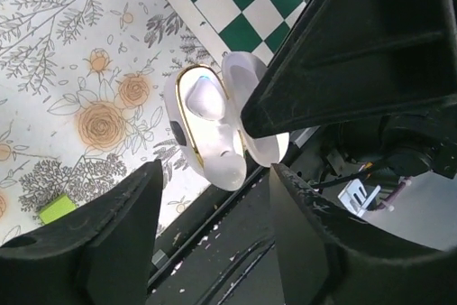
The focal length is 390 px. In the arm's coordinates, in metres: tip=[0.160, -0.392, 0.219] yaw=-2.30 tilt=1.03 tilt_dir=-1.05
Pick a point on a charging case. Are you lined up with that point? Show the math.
Charging case: at (205, 99)
Where the gripper would land if lowered straight down: (195, 168)
Error right in the image ≈ 0.001 m
Error up in the image ≈ 0.029 m
Image right, in the arm's axes = (cos(yaw), sin(yaw)) = (cos(-2.30), sin(-2.30)) = (-0.666, -0.746)
Image up, in the arm's axes = (-sin(yaw), cos(yaw)) = (0.746, -0.666)
Move = error right × image right + error up × image up = 0.001 × (-0.666, -0.746) + 0.029 × (0.746, -0.666) = (0.021, -0.020) m
Target = tip + move = (0.160, -0.392) + (0.021, -0.020) = (0.181, -0.412) m
Distance to move = √(0.021² + (-0.020)²) = 0.029 m
Lined up (within 0.02 m)? 0.029 ≥ 0.02, so no
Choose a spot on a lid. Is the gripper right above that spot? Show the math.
Lid: at (242, 68)
Where the gripper would land if lowered straight down: (195, 168)
Error right in the image ≈ 0.014 m
Error up in the image ≈ 0.042 m
Image right, in the arm's axes = (cos(yaw), sin(yaw)) = (cos(-2.30), sin(-2.30)) = (-0.666, -0.746)
Image up, in the arm's axes = (-sin(yaw), cos(yaw)) = (0.746, -0.666)
Move = error right × image right + error up × image up = 0.014 × (-0.666, -0.746) + 0.042 × (0.746, -0.666) = (0.022, -0.038) m
Target = tip + move = (0.160, -0.392) + (0.022, -0.038) = (0.182, -0.430) m
Distance to move = √(0.022² + (-0.038)²) = 0.044 m
Lined up (within 0.02 m)? 0.044 ≥ 0.02, so no
